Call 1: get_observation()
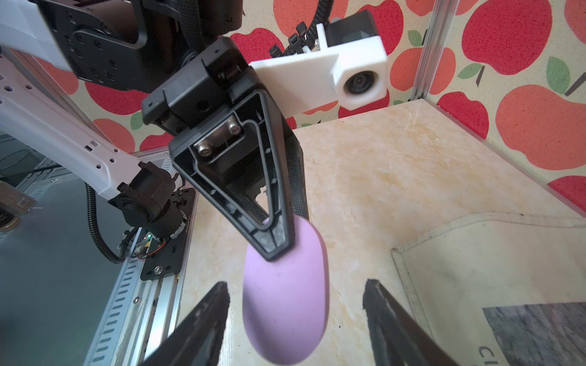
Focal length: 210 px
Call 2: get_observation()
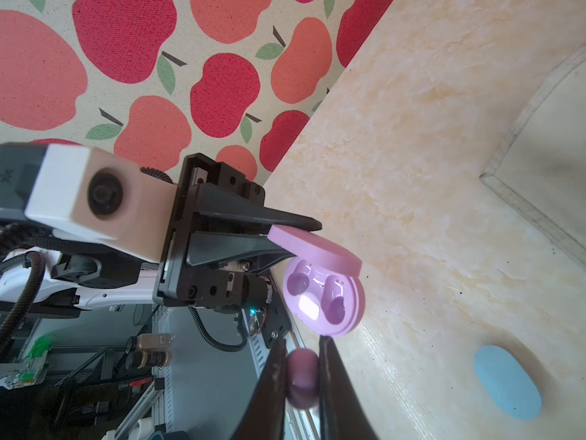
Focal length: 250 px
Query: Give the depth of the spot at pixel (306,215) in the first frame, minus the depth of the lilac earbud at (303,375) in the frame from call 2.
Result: 3.3 cm
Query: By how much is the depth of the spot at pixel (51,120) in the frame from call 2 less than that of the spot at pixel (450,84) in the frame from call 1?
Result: 12.0 cm
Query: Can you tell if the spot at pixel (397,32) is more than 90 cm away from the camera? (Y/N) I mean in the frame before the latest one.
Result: N
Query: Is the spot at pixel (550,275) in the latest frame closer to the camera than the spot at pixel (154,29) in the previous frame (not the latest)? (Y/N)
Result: N
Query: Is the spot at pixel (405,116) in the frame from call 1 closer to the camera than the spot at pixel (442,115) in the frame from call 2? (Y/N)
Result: N
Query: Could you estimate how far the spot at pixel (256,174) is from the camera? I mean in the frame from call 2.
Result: 73.6 cm
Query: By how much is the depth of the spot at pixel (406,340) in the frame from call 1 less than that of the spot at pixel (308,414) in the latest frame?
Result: 33.9 cm
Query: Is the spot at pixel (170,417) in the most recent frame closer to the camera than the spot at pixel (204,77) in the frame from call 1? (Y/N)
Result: N
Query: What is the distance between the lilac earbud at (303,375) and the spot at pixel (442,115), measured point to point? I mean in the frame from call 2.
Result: 43.3 cm
